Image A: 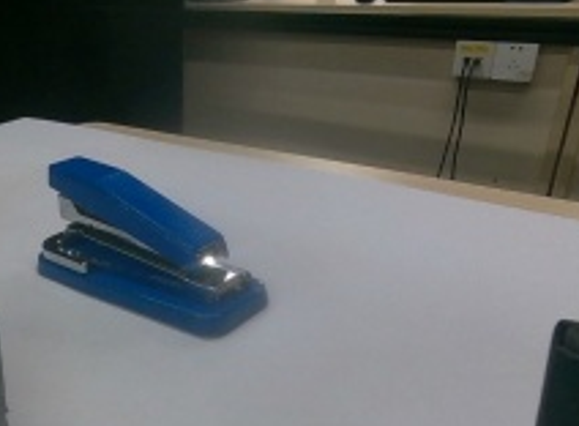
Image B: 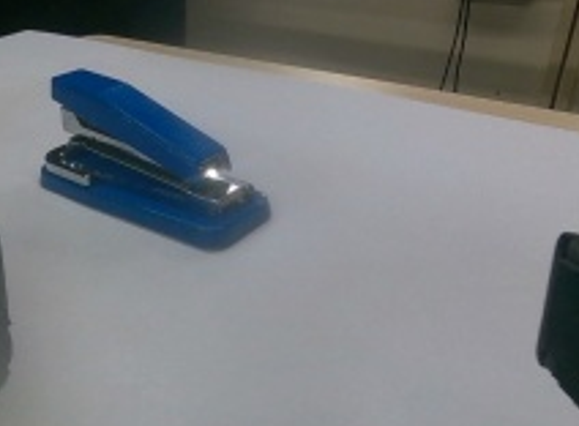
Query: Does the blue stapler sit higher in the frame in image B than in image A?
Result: yes
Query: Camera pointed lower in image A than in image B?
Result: no
